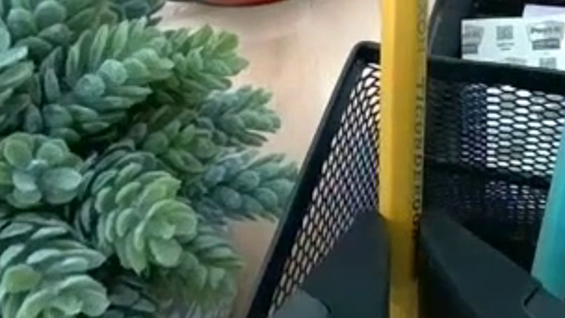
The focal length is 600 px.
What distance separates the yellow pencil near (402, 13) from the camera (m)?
0.101 metres
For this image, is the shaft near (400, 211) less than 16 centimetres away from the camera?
yep
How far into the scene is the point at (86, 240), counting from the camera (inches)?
5.1 inches
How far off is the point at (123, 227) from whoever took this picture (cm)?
12.2 centimetres
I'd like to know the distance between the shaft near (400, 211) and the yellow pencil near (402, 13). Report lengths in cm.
3.4 centimetres
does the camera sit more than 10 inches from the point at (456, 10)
nope
